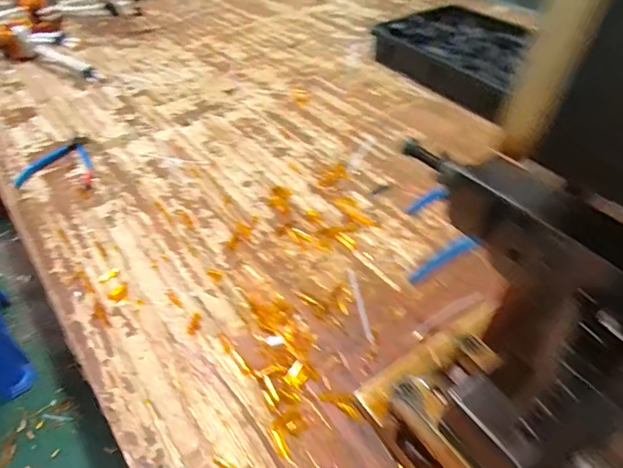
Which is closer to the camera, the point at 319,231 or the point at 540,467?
the point at 540,467

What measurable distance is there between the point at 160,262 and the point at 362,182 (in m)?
0.311

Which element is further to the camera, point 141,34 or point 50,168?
point 141,34

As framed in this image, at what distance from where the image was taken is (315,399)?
0.414m

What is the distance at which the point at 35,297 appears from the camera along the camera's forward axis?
1.307 metres

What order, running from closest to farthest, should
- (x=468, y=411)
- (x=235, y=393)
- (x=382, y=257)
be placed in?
(x=468, y=411) → (x=235, y=393) → (x=382, y=257)

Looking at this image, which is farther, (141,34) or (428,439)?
(141,34)

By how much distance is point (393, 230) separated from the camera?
58.4 centimetres

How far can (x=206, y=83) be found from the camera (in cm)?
84.4

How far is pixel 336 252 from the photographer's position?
1.818 feet

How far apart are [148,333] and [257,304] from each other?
121 millimetres

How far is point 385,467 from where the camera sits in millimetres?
379

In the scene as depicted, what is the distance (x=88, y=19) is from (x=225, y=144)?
0.580 m

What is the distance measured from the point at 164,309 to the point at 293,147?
1.169 feet

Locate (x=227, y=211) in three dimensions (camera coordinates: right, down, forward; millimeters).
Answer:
(-115, -31, 598)

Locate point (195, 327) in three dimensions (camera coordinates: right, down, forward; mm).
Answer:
(-125, 100, 464)

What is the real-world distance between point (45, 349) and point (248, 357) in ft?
3.343

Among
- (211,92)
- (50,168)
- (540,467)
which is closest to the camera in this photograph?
(540,467)

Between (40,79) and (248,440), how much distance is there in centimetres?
81.6

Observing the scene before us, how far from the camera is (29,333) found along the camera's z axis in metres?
1.234

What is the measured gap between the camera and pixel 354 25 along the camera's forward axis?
1094 millimetres

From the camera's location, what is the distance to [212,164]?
26.55 inches

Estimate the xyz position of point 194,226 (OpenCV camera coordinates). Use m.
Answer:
(-0.156, -0.010, 0.573)
